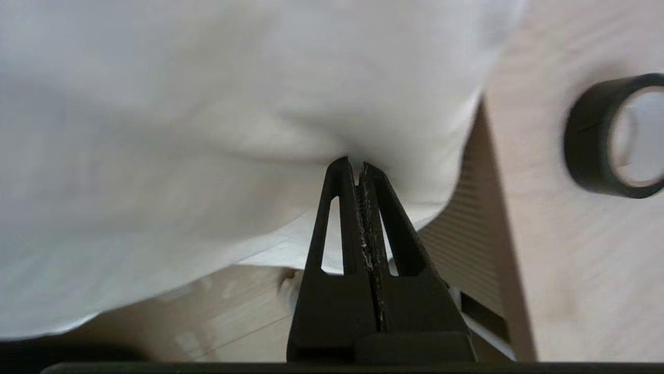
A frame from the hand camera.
**Not the pixel distance, the real one: how far is the bed at (415, 159) from the point at (543, 308)? No need to be exact.**
11 cm

**Which of the two, the point at (562, 321) or the bed at (415, 159), is further from the camera?**
The point at (562, 321)

**What's the depth to the point at (598, 172)? No need to be exact.**
15 cm

**What's the distance between the point at (562, 321) and the point at (598, 172)? No need to be exact.**
8 cm

